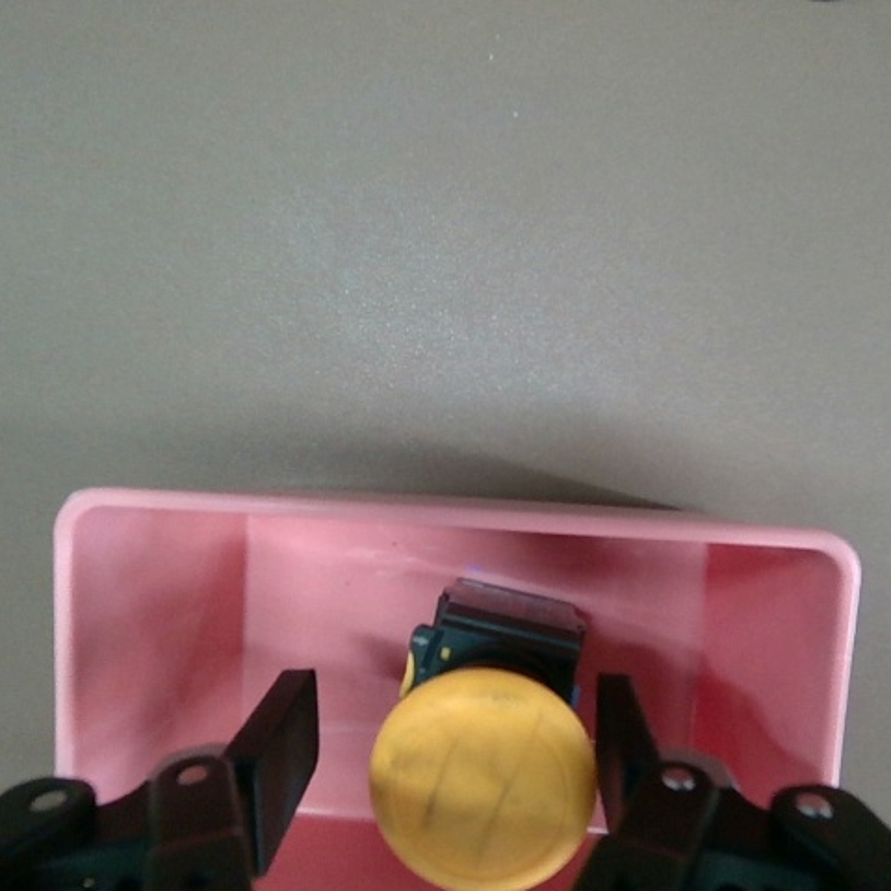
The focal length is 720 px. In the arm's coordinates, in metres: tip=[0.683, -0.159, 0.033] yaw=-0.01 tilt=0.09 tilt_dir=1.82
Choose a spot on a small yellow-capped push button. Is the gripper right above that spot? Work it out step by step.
Small yellow-capped push button: at (479, 776)
Going straight down, the gripper lands at: (460, 709)
Offset right in the image ≈ 0.007 m
Offset up in the image ≈ 0.008 m, ignoring height (the point only appears below the landing spot because of the viewpoint)
Image right, in the arm's axes = (cos(yaw), sin(yaw)) = (cos(-0.01), sin(-0.01)) = (1.000, -0.010)
Image up, in the arm's axes = (-sin(yaw), cos(yaw)) = (0.010, 1.000)
Move = offset right × image right + offset up × image up = 0.007 × (1.000, -0.010) + 0.008 × (0.010, 1.000) = (0.007, 0.008) m
New position = tip + move = (0.683, -0.159) + (0.007, 0.008) = (0.690, -0.151) m
Length of the move = √(0.007² + 0.008²) = 0.011 m
Lined up (within 0.02 m)? 0.011 < 0.02, so yes
